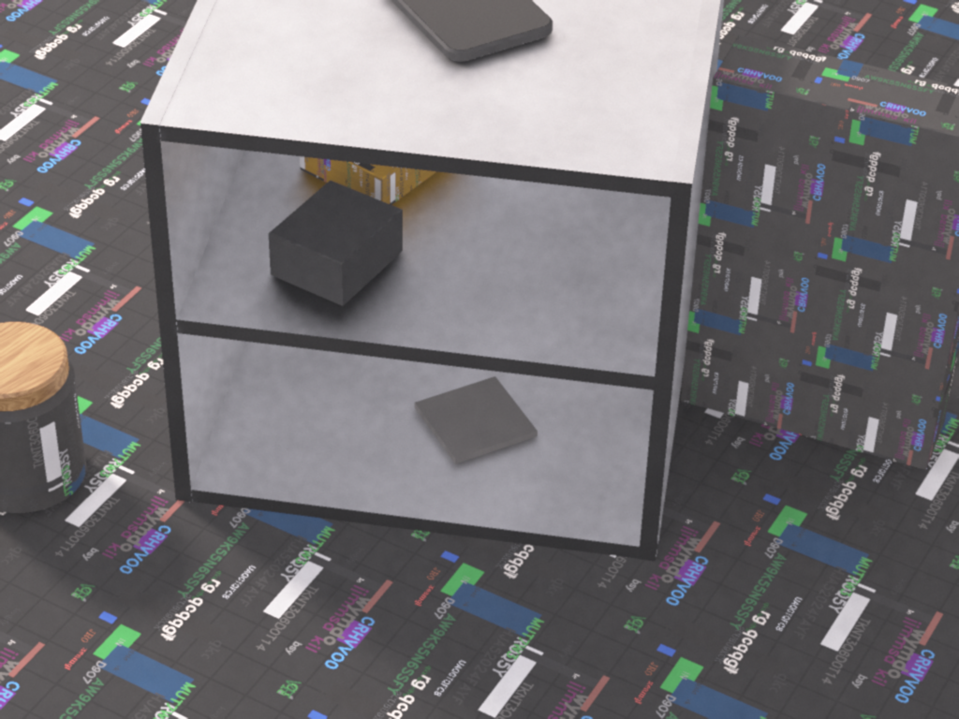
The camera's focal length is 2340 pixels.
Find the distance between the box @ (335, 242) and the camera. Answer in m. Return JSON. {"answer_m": 1.46}
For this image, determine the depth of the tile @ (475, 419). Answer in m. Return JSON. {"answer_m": 1.60}
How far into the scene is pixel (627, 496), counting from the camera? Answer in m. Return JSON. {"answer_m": 1.55}
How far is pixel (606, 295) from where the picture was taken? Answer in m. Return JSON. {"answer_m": 1.48}
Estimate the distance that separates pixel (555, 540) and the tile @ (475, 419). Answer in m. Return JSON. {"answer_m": 0.12}
